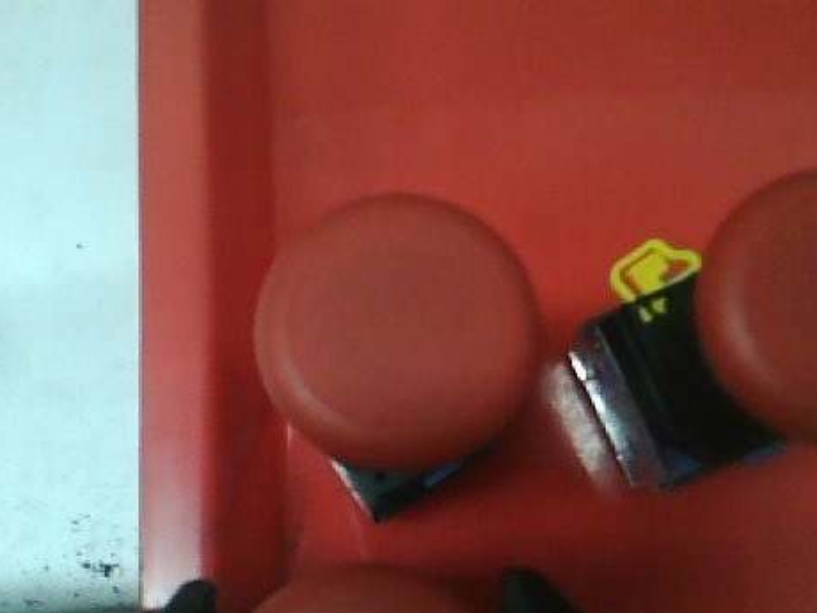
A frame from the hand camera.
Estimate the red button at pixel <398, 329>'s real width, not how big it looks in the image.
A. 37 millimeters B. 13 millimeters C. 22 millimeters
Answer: A
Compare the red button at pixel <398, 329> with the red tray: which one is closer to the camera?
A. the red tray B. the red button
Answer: B
